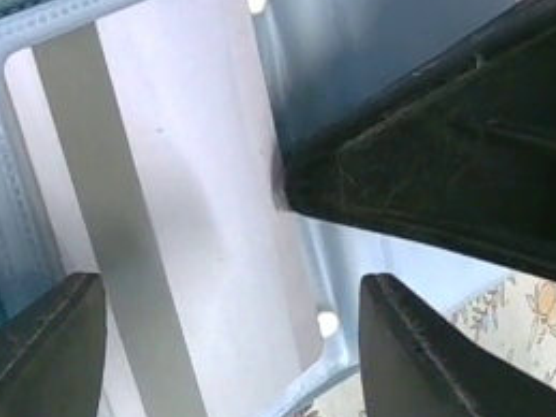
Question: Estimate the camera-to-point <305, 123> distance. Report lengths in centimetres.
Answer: 18.8

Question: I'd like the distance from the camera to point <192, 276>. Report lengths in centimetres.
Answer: 16.9

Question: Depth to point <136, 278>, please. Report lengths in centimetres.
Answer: 16.0

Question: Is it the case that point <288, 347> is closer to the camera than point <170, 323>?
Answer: No.

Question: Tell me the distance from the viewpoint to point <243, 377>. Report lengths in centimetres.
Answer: 18.3

